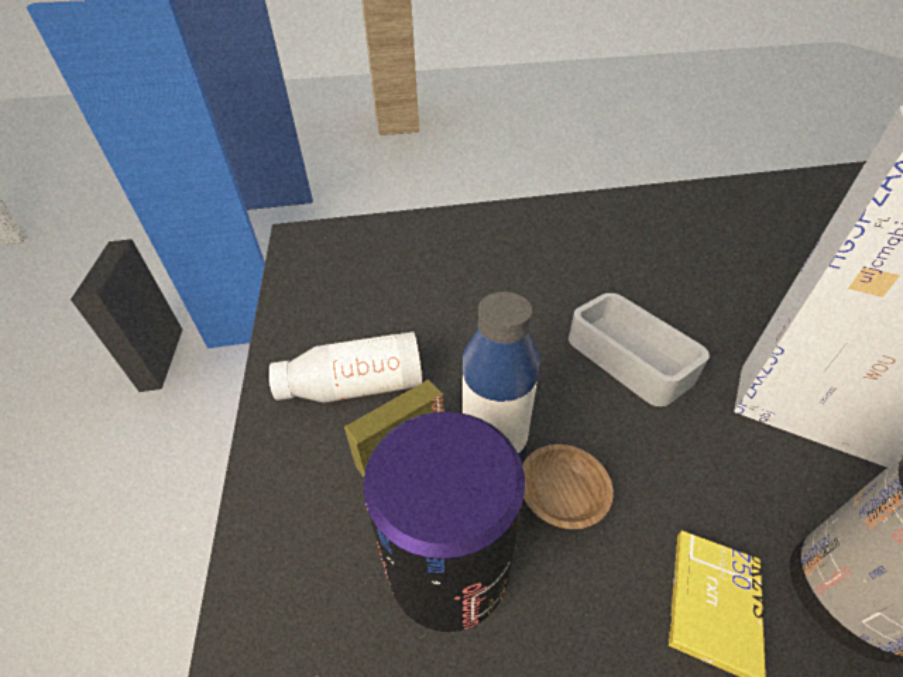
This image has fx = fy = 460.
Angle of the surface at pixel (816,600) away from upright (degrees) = 0
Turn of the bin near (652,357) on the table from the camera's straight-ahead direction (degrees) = 35
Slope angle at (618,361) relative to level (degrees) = 90
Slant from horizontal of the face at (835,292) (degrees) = 90
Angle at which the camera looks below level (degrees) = 43
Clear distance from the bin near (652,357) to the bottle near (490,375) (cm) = 10
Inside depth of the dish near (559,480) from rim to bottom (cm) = 1
